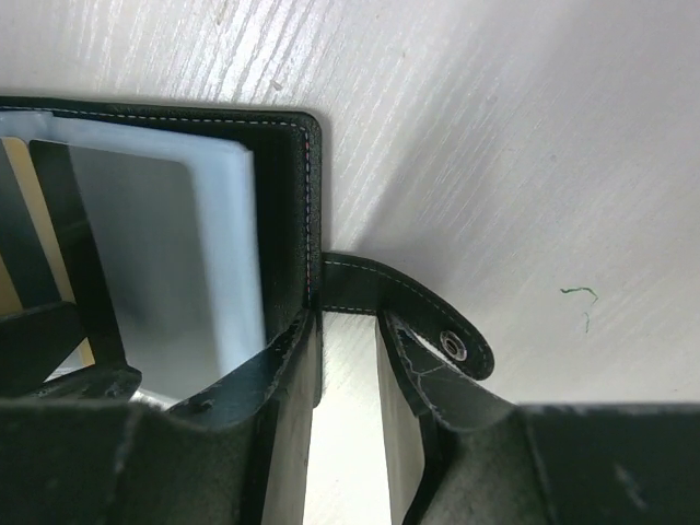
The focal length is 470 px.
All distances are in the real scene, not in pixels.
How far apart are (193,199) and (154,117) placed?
2.4cm

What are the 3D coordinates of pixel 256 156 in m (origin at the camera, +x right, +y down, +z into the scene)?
(-0.024, -0.028, 0.124)

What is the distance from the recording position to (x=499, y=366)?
0.509 feet

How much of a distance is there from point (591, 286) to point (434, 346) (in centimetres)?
4.9

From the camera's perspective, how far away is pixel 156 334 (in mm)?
152

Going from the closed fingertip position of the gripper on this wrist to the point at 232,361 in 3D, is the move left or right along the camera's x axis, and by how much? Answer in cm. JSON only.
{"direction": "left", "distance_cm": 3.6}

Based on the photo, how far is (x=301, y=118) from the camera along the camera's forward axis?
12.2cm

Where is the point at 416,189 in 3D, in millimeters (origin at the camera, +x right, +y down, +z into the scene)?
(18, -20, 130)

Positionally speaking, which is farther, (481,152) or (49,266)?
(49,266)

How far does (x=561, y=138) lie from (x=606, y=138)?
0.011 m

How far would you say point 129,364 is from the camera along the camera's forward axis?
0.162 meters

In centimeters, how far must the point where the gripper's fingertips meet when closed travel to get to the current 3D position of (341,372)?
2.6

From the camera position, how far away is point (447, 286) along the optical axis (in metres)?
0.143

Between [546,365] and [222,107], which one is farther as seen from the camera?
[546,365]

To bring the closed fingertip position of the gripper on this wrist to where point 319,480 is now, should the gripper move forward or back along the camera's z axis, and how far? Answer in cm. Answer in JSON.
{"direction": "forward", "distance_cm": 4.5}

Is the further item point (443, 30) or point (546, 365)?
point (546, 365)

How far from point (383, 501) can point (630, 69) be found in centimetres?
17.6

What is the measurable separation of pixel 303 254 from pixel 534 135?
0.228 feet

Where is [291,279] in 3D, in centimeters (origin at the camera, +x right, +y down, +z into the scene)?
(-1.7, 0.5, 14.0)

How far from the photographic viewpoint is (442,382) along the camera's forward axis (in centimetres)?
8.8

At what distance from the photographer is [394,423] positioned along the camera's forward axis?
0.094 m

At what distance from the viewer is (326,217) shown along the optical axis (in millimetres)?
138

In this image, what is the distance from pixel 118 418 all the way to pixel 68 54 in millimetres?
128

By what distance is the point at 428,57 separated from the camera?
0.375 feet

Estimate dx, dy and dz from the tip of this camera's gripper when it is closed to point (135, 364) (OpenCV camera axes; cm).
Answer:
(-7.3, 1.8, 1.3)
